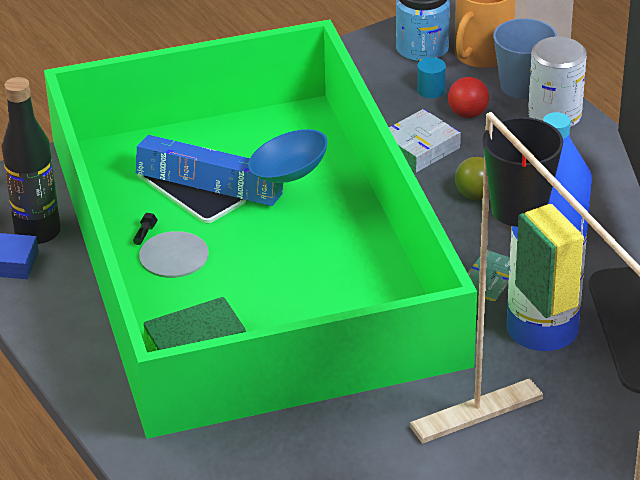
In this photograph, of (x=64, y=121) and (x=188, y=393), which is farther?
(x=64, y=121)

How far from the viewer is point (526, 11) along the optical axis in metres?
4.223

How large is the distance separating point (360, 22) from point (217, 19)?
333mm

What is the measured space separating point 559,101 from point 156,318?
670 mm

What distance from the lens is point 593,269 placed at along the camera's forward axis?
249.6 cm

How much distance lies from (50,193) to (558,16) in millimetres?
2001

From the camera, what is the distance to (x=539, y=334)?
2.365 m

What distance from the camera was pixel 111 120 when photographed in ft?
8.911

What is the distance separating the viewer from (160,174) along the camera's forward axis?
262.4 centimetres

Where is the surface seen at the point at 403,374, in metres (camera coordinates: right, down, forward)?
(0.099, 0.159, 2.335)

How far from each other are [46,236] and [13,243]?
5.4cm

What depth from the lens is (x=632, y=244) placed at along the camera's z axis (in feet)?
8.307

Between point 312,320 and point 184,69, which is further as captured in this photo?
point 184,69

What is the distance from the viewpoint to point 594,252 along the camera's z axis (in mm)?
2521

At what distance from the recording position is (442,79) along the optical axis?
9.107ft

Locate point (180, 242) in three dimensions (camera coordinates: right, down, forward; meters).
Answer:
(-0.179, 0.003, 2.542)

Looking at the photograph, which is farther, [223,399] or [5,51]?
[5,51]
